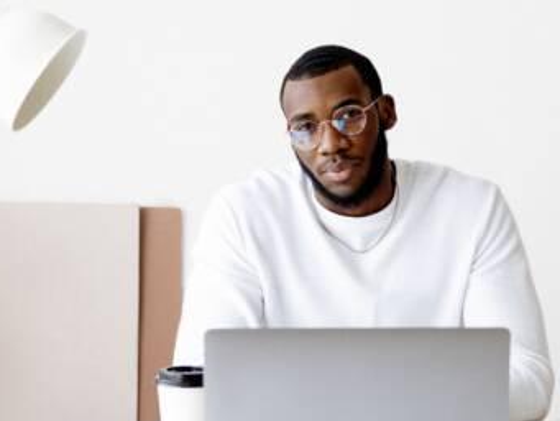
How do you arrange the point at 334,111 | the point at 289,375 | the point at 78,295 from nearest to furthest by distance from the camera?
the point at 289,375 < the point at 334,111 < the point at 78,295

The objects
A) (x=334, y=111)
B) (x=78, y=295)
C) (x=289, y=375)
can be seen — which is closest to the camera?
(x=289, y=375)

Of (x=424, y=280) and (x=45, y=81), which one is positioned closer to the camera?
(x=45, y=81)

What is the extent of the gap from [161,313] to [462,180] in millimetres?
1067

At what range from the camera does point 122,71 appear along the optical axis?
11.4 ft

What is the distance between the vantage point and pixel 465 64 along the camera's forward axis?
3.51 metres

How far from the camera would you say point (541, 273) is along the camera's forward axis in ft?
11.6

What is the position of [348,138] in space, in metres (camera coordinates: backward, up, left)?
(-2.58, 0.13, -0.12)

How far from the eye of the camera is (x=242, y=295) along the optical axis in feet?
8.47

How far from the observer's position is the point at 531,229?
3.54 metres

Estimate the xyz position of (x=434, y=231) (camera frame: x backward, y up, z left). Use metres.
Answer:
(-2.62, -0.04, -0.28)

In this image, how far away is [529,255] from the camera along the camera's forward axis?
354cm

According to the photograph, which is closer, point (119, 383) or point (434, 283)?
point (434, 283)

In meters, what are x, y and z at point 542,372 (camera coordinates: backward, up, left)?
(-2.26, -0.25, -0.41)

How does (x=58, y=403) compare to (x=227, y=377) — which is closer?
(x=227, y=377)

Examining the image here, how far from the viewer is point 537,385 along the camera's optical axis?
2225mm

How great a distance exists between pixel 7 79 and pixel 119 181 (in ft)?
5.87

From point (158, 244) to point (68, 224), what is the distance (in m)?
0.22

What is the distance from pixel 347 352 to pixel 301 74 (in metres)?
1.08

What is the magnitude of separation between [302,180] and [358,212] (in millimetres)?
127

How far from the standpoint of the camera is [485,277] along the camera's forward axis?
2542 mm

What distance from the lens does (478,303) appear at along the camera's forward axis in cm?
251

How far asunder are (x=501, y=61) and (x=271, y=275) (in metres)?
1.15
